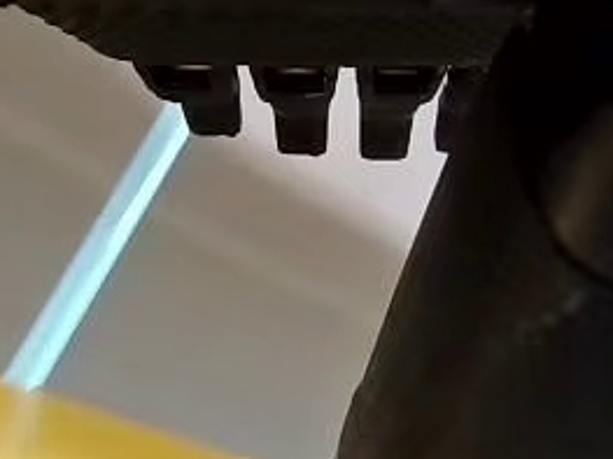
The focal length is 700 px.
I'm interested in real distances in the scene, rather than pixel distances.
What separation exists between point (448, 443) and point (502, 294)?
1.9 cm

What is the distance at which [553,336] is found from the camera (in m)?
0.067

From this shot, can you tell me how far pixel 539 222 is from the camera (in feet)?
0.208

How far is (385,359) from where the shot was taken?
0.085 m

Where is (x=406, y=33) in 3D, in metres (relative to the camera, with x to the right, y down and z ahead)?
(0.011, -0.021, 0.074)

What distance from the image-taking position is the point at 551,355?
0.068 meters

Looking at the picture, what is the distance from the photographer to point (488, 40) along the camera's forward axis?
0.071 metres

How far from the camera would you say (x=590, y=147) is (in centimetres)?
6.0

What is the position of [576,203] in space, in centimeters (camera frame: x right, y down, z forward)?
(2.4, -0.2, 6.1)

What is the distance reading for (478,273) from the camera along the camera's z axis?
0.070 m

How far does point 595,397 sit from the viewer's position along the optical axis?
6.9cm

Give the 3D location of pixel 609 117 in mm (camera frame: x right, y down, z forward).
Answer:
(26, -10, 59)

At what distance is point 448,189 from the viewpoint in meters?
0.075
